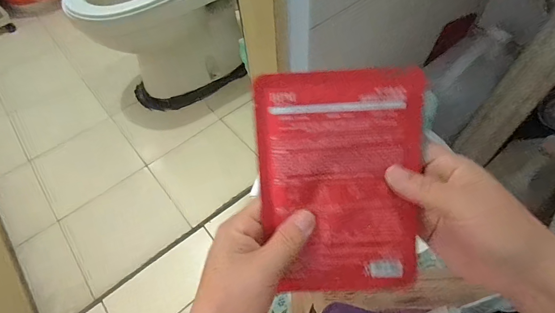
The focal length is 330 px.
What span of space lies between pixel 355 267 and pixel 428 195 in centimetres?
8.2

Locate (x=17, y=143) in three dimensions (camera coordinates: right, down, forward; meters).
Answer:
(-0.954, -0.048, 1.193)

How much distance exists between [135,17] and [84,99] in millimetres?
462

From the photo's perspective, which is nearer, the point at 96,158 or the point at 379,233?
the point at 379,233

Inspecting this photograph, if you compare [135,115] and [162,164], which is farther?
[135,115]

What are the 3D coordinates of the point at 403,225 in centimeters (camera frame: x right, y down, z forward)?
(9.6, 5.2, 24.8)

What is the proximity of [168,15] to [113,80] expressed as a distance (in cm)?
43.1

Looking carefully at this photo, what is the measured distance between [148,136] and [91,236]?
39.0cm

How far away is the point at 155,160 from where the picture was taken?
43.98 inches

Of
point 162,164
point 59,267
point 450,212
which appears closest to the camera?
point 450,212

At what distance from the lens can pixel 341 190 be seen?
0.242 m

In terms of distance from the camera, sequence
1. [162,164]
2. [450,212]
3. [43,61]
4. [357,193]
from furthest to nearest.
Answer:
[43,61] → [162,164] → [357,193] → [450,212]

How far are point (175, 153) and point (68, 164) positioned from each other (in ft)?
1.193

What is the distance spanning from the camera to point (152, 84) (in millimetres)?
1202

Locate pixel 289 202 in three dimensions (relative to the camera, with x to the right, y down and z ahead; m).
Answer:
(0.009, 0.034, 0.242)

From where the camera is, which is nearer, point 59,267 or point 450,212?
point 450,212

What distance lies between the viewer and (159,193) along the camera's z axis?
40.80 inches

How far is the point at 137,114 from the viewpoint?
1248mm

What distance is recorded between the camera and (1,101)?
4.381ft

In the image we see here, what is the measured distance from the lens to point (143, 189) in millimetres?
1045

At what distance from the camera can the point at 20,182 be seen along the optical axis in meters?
1.078

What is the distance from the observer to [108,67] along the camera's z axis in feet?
4.476

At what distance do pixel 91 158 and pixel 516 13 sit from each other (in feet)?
4.300
